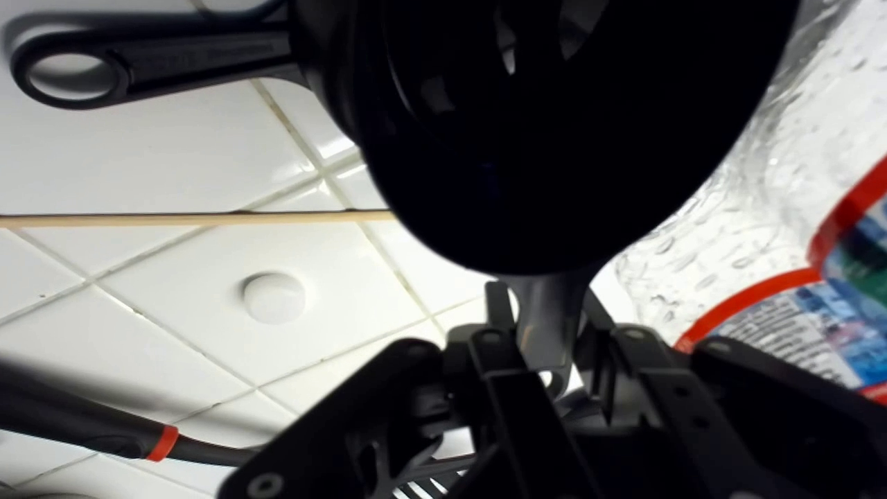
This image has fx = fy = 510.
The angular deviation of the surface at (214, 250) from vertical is 90 degrees.
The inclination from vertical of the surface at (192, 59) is 86 degrees.
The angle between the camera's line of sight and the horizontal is 43 degrees.
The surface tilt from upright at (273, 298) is 78 degrees.
